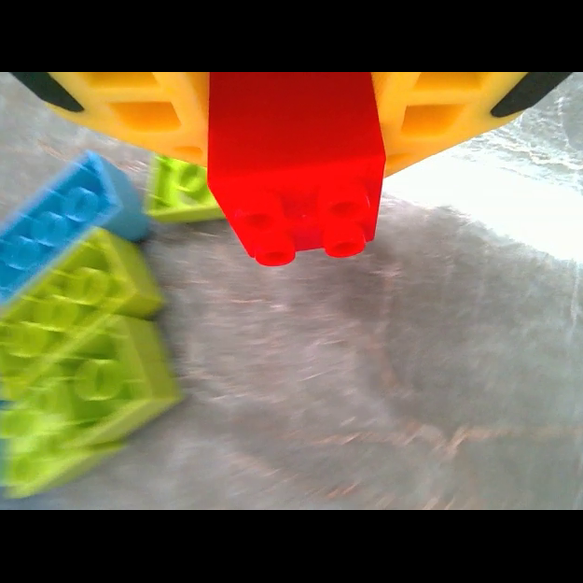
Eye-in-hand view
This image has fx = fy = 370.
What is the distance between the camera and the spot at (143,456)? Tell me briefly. It's about 132 mm away.
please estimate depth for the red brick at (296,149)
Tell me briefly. Approximately 58 mm.
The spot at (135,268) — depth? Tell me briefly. Approximately 136 mm.
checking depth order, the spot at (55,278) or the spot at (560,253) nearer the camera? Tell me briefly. The spot at (560,253) is closer to the camera.
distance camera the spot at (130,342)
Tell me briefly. Its depth is about 120 mm.
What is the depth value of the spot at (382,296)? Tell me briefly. It's about 118 mm away.
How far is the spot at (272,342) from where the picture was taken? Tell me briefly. 126 mm from the camera.
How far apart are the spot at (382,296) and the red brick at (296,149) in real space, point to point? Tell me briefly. 71 mm or so.
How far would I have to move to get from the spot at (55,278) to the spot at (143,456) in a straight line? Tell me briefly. Best guess: 73 mm.
